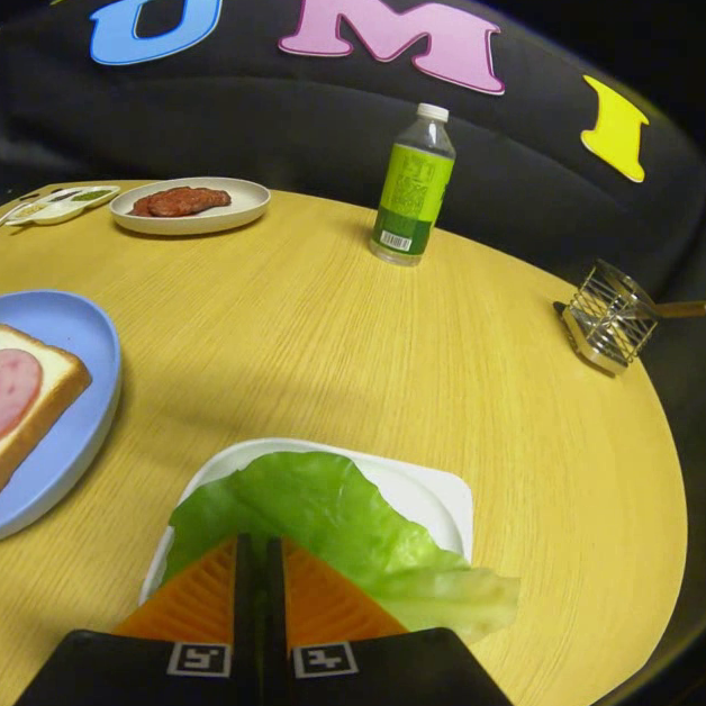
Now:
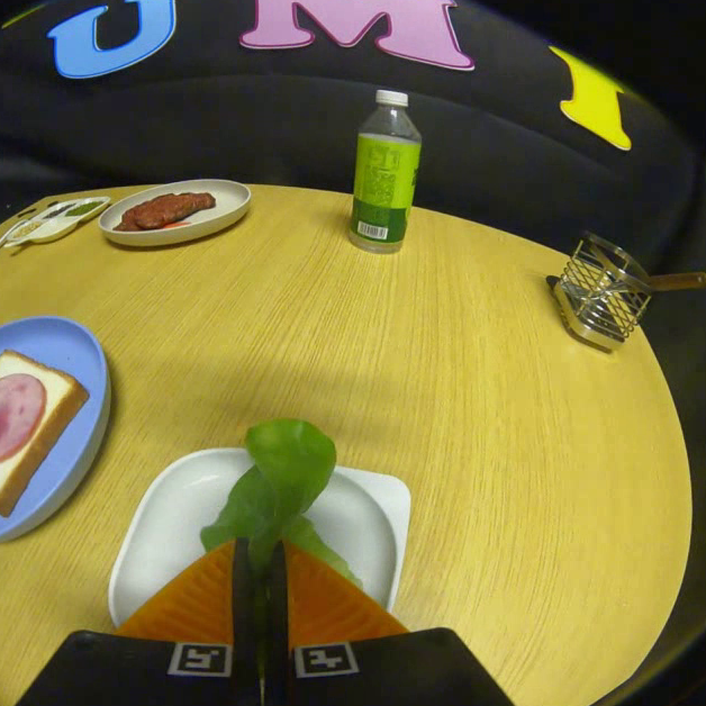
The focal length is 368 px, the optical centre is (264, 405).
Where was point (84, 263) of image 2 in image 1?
[90, 247]
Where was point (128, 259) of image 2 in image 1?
[139, 246]
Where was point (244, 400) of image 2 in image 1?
[272, 398]
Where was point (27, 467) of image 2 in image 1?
[12, 456]
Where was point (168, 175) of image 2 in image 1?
[181, 173]
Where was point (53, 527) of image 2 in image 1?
[41, 531]
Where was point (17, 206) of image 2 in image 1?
[19, 191]
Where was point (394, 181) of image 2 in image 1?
[425, 193]
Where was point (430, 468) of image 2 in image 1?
[469, 475]
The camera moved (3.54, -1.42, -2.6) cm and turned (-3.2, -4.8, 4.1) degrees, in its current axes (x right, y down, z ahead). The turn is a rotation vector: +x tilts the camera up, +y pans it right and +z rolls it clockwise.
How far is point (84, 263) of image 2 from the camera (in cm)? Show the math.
Match in image 1: (90, 247)
Lens distortion: too large to triangulate
Estimated depth: about 37.3 cm
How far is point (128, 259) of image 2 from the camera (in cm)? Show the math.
Match in image 1: (139, 246)
Lens distortion: too large to triangulate
Estimated depth: about 36.8 cm
